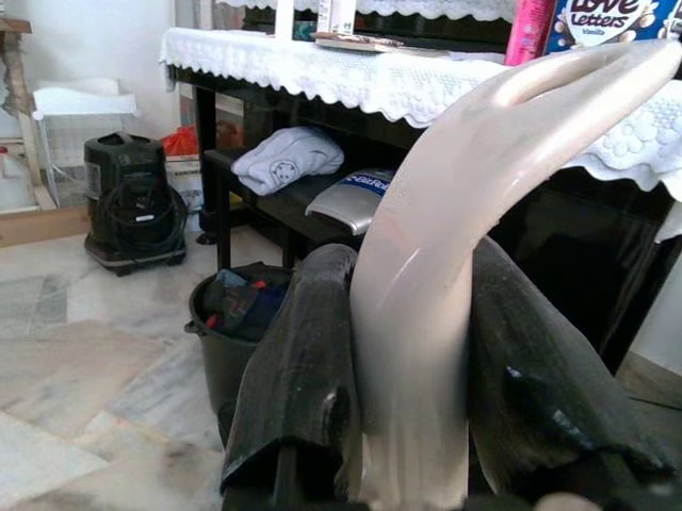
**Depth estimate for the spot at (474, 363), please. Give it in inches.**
Somewhere near 2.6 in.

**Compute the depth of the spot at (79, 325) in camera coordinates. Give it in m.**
1.087 m or so.

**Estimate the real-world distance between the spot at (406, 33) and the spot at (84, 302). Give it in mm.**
Best guess: 1088 mm.

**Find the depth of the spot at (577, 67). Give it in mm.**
It's roughly 68 mm from the lens.

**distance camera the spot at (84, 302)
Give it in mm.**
The depth is 1162 mm.

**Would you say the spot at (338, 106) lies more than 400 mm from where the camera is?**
yes

